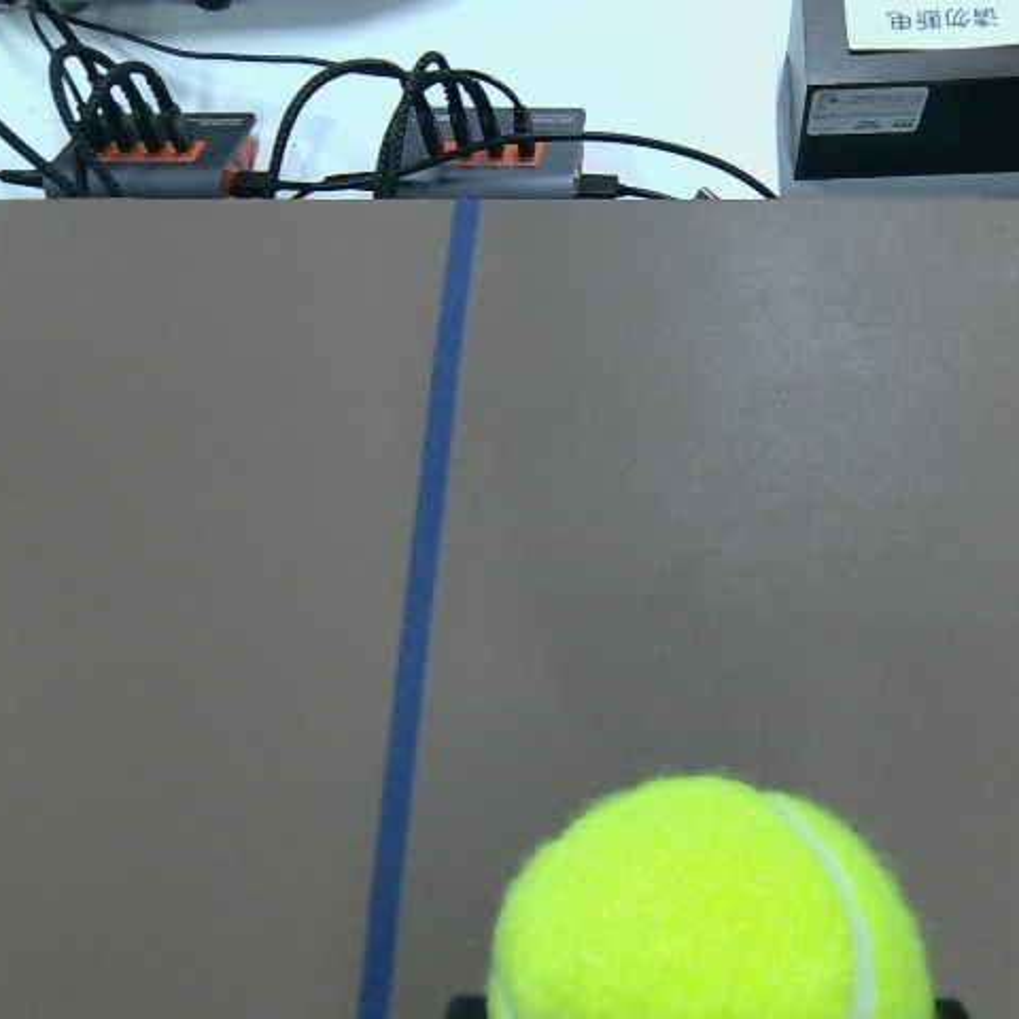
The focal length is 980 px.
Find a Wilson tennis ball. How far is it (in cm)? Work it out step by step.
Pixel: (707, 896)
Edge pixels: (506, 896), (901, 896)
Size in the image = 901 - 506 = 395 px
Physical size ≈ 5.7 cm
Depth = focal length * physical size / size in the image = 980 * 5.7 / 395 = 14.1 cm
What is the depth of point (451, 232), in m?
0.377
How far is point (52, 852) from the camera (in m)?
0.324
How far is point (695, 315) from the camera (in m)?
0.358
